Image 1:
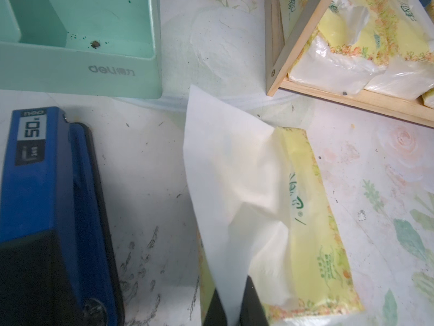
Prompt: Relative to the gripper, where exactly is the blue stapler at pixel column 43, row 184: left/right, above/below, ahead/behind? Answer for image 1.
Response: 10.1 cm left / 4.0 cm up / 2.3 cm forward

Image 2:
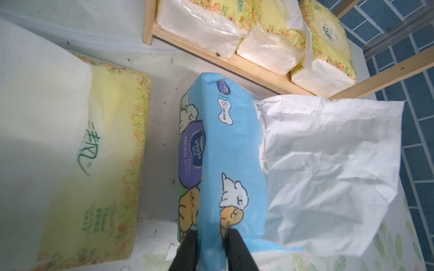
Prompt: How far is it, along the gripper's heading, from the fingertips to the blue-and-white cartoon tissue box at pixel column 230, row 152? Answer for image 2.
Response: 2.5 cm

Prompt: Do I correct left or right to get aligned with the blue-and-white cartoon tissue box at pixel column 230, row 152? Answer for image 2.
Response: right

